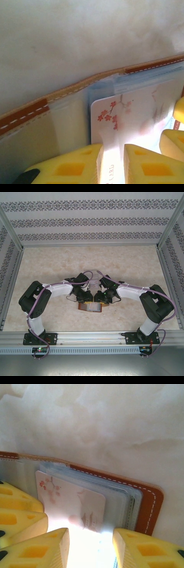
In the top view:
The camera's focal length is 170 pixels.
Is the pale card at (136, 113) at a distance of less than 40 mm from the tips of the gripper fingers? (yes/no)

yes

